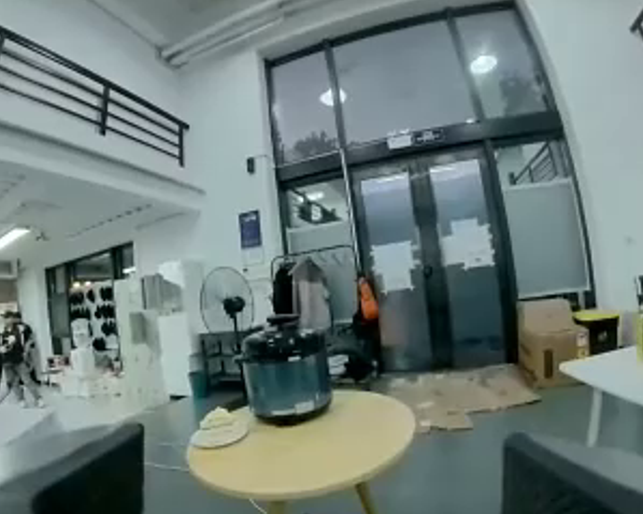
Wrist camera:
Question: If I'm looking through this camera, how far away is point (x=310, y=170) in metres? Digits only.
Answer: 4.00

Question: More than 1.7 m between the camera and point (x=140, y=48)? True or false?
Answer: true

Question: Point to the pressure cooker, then give the depth in metres. Write not visible for anything that's not in the picture.
Answer: (x=287, y=373), 0.81 m

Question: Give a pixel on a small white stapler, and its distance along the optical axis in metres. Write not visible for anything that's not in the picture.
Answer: not visible

